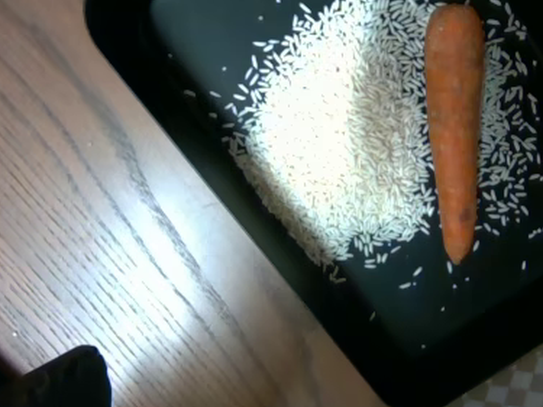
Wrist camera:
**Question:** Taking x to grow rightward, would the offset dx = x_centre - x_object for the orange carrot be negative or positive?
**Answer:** negative

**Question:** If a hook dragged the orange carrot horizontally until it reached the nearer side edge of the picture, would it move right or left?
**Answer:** right

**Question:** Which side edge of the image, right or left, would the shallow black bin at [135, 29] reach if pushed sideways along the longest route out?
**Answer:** right

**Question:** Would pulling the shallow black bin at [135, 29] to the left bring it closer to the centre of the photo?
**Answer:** no

